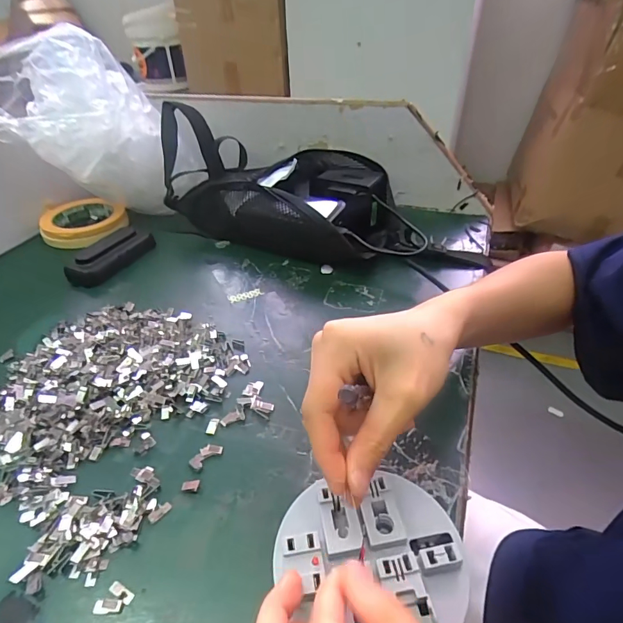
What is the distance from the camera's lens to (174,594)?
232 mm

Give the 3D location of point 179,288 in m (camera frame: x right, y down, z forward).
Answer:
(-0.147, -0.026, 0.462)

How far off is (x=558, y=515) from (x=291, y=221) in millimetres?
911

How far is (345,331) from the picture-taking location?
8.59 inches

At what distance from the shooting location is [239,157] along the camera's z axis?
0.574 m

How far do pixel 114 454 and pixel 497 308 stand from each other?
0.296m

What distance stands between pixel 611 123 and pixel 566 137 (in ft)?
0.329

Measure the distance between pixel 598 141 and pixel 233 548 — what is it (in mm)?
1318

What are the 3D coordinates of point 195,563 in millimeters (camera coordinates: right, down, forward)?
(-68, 148, 245)

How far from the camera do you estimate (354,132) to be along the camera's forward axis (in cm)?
55.0

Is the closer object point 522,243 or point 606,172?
point 606,172

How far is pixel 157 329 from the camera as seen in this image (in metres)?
0.390

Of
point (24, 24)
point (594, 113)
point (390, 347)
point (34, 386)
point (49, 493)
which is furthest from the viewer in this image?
point (24, 24)

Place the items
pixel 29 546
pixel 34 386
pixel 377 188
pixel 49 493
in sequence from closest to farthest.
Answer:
pixel 29 546 < pixel 49 493 < pixel 34 386 < pixel 377 188

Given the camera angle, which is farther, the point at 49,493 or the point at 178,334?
the point at 178,334

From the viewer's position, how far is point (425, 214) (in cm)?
57.5

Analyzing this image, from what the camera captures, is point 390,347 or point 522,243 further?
point 522,243

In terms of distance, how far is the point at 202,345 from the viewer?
1.214 ft

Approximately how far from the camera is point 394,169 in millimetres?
550

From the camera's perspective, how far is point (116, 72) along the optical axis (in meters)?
0.471

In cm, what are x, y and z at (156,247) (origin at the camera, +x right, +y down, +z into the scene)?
(-19.9, -8.3, 53.5)

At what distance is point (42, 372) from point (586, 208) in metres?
1.347

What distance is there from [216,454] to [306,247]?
0.848 feet
